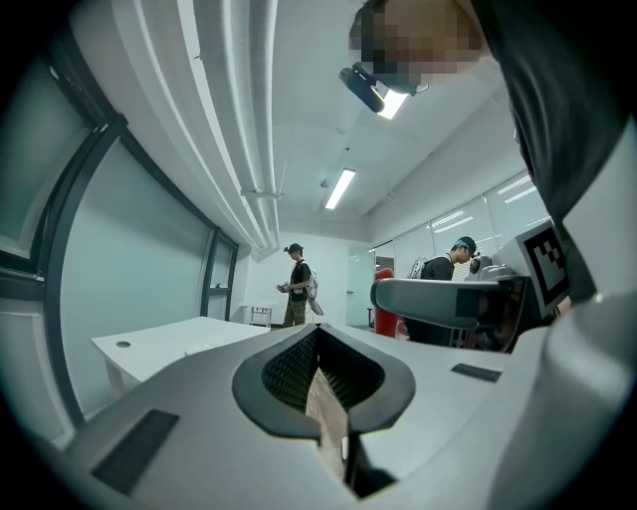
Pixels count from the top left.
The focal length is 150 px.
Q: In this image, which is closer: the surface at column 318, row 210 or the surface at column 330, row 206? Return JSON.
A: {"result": "surface at column 330, row 206"}
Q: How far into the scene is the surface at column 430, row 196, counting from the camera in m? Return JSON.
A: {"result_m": 2.37}
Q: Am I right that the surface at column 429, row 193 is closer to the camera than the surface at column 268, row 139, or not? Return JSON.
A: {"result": false}
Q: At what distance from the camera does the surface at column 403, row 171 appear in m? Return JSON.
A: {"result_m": 2.61}
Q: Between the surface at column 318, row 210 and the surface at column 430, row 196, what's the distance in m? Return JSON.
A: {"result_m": 2.87}
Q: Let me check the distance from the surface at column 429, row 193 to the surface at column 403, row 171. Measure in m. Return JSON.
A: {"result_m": 0.69}
